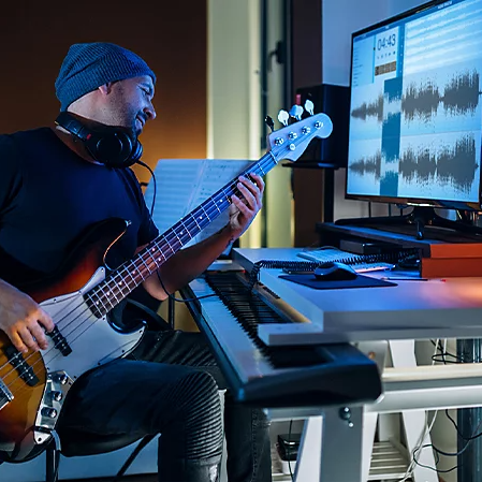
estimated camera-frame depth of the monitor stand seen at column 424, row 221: 272.7 cm
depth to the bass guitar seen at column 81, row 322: 247.8 cm
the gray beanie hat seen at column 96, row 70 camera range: 271.6 cm
